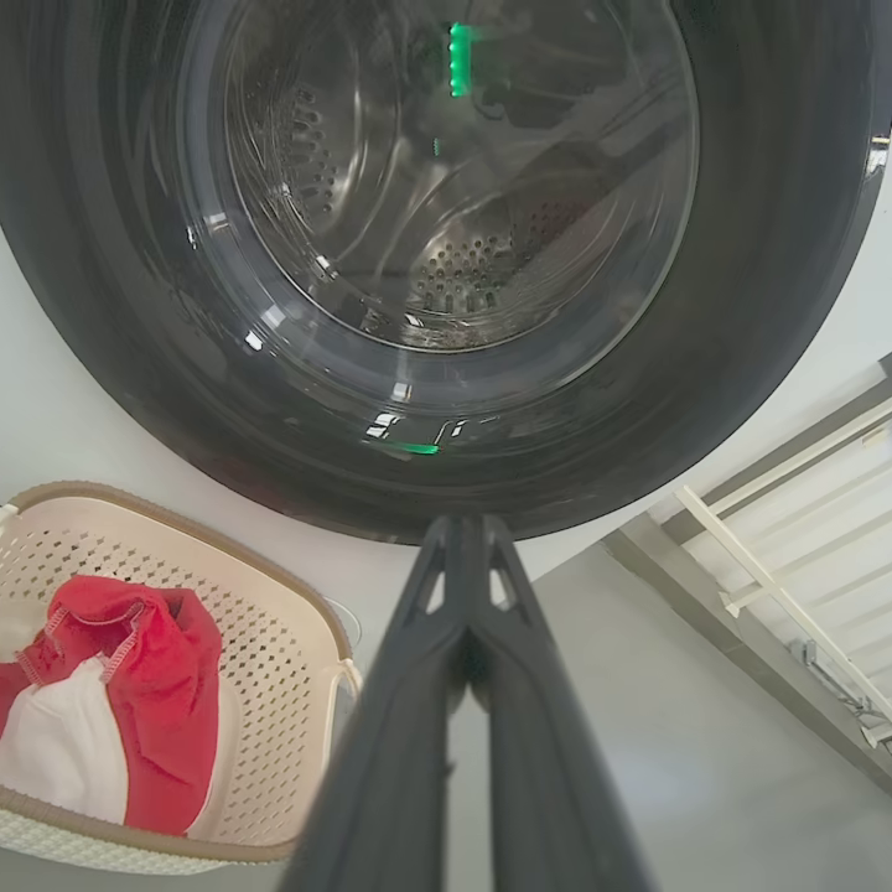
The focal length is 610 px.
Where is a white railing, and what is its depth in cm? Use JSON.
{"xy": [849, 497], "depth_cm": 159.5}
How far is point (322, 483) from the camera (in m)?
0.43
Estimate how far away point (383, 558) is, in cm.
53.5
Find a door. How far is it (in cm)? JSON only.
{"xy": [788, 248], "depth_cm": 33.8}
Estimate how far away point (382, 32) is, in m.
0.35
